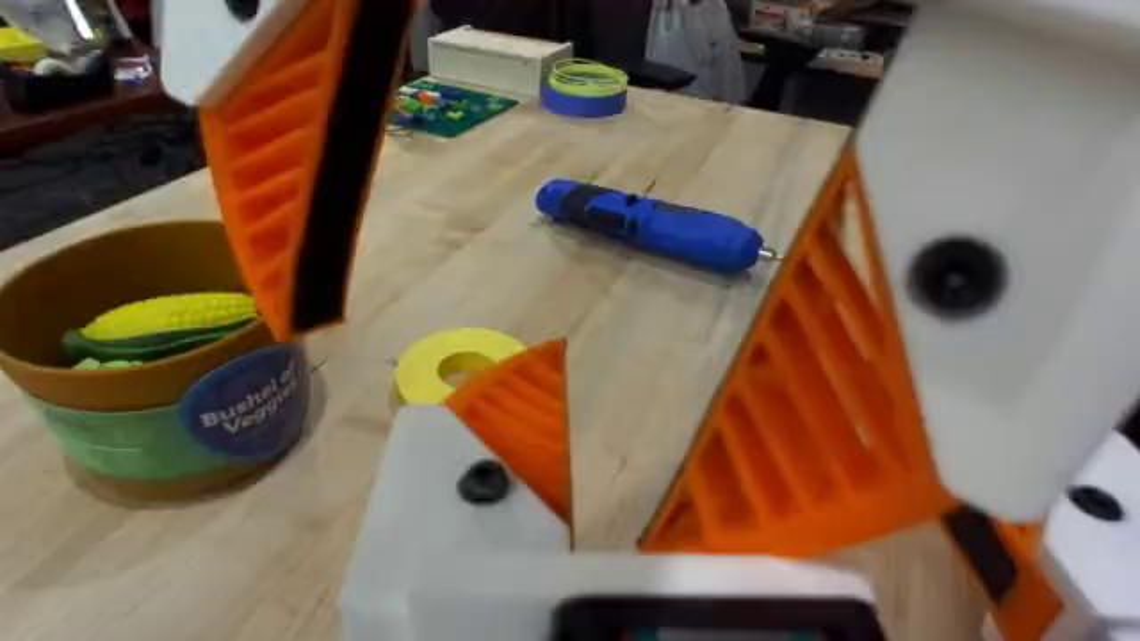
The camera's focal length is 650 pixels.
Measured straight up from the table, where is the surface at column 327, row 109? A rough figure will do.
0.24 metres

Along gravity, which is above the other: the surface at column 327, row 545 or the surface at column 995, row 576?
the surface at column 995, row 576

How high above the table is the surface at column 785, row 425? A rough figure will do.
0.21 metres

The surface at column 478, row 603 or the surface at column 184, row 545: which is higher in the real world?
the surface at column 478, row 603

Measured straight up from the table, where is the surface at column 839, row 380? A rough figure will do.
0.22 metres

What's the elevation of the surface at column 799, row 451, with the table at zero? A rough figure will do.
0.21 metres

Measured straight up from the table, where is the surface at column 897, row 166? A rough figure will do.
0.26 metres

